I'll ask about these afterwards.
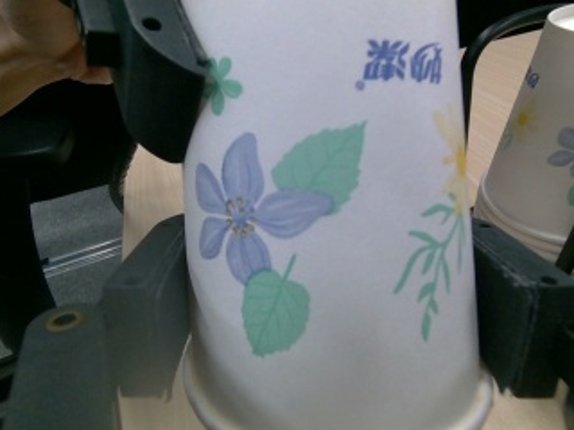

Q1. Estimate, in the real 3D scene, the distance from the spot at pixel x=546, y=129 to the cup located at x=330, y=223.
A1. distance from the spot at pixel x=546, y=129 to the cup located at x=330, y=223 is roughly 13.4 cm

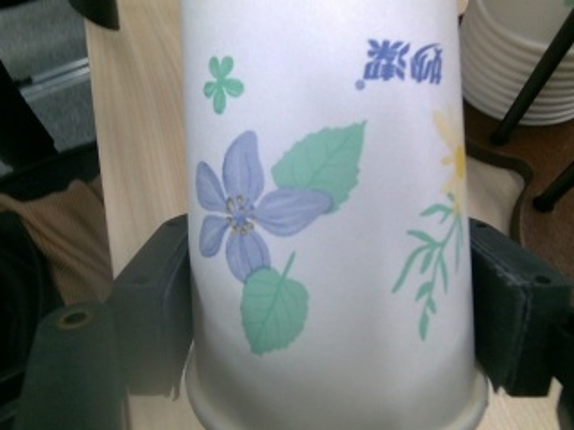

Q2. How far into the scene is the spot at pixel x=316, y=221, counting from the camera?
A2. The estimated depth of the spot at pixel x=316, y=221 from the camera is 5.2 cm.

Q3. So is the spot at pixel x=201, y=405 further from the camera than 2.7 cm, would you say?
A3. yes

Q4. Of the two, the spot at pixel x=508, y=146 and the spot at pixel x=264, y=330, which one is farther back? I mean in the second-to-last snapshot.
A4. Of the spot at pixel x=508, y=146 and the spot at pixel x=264, y=330, the camera is farther from the spot at pixel x=508, y=146.

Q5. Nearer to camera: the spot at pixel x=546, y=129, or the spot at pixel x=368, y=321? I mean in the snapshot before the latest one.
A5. Between the spot at pixel x=546, y=129 and the spot at pixel x=368, y=321, the one that comes first in depth is the spot at pixel x=368, y=321.

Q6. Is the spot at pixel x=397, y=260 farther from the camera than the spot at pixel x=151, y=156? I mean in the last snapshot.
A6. no

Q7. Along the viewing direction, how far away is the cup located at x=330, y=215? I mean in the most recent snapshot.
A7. From the lens, the cup located at x=330, y=215 is about 5.1 cm away.

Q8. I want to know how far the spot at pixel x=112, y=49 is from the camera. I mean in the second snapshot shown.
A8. Relative to the camera, the spot at pixel x=112, y=49 sits at a depth of 27.1 cm.

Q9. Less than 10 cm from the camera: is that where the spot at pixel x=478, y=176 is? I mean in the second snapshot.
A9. no

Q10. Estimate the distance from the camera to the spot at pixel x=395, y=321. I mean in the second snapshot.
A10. The range from the camera to the spot at pixel x=395, y=321 is 5.4 cm.

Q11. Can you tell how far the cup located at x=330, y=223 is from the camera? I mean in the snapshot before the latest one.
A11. From the look of it, the cup located at x=330, y=223 is 6.2 cm from the camera.

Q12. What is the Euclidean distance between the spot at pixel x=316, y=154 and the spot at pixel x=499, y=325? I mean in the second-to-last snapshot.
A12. The distance from the spot at pixel x=316, y=154 to the spot at pixel x=499, y=325 is 5.1 cm.

